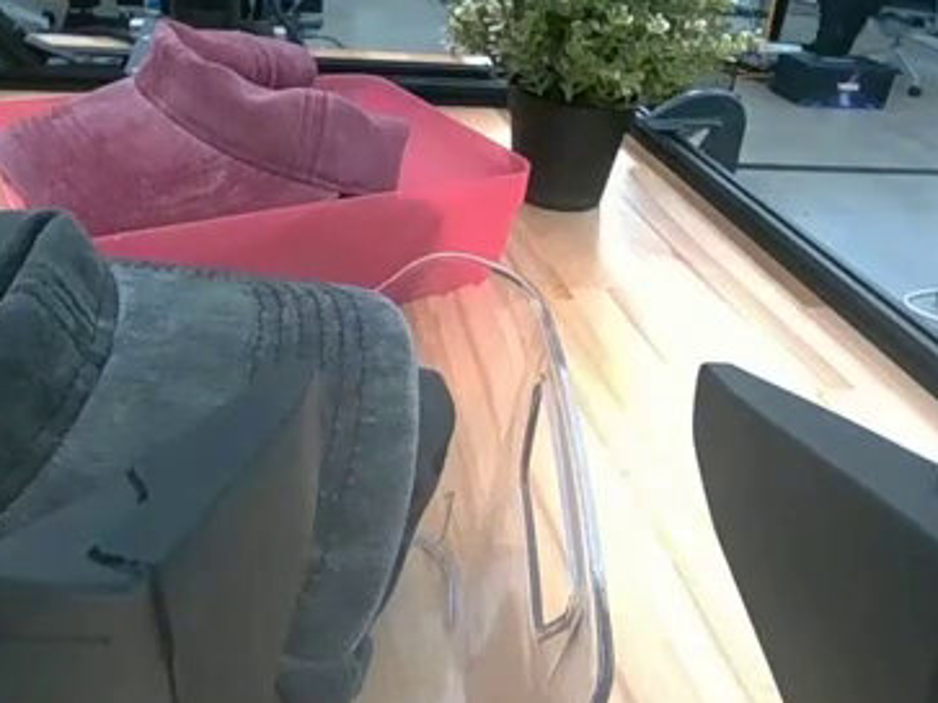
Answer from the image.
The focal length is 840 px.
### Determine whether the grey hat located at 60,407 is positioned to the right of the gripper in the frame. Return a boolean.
false

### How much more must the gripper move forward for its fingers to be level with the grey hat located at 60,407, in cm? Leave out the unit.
6.2

